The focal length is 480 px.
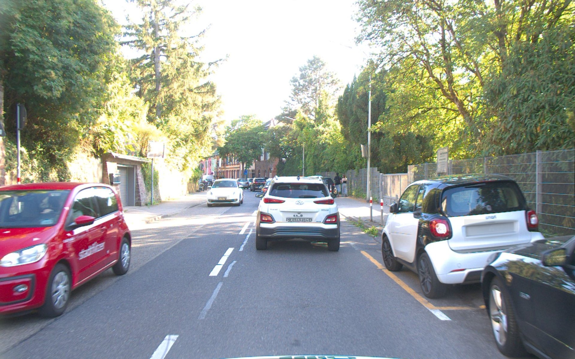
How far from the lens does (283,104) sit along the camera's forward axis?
65.3m

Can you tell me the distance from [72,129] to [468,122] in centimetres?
1258

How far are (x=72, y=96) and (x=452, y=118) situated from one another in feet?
41.4

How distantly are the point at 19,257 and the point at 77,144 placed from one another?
406 inches

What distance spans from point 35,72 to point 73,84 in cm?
101

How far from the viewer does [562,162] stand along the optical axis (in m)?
9.72

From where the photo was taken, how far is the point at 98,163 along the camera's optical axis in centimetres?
1753

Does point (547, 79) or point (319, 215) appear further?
point (547, 79)

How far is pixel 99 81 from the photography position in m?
14.0

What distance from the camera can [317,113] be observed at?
52.9m

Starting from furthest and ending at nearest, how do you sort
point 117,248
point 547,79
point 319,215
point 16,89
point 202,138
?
point 202,138
point 16,89
point 547,79
point 319,215
point 117,248

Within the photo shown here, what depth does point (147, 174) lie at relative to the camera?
26.2 metres

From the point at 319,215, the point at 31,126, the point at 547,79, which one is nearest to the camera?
the point at 319,215

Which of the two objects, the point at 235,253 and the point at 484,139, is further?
the point at 484,139

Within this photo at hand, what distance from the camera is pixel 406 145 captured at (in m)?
27.4

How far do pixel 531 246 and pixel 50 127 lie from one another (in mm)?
11926

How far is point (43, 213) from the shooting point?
740 centimetres

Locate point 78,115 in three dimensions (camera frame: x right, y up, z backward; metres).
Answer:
(-5.65, 1.55, -12.78)

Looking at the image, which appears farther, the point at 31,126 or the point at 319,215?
the point at 31,126

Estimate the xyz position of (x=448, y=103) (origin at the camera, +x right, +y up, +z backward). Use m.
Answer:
(6.00, 2.70, -18.62)

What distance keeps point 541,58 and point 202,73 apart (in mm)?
30139

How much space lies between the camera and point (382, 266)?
8.71 metres

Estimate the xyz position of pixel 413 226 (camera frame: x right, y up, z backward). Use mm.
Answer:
(1769, -685, -7034)
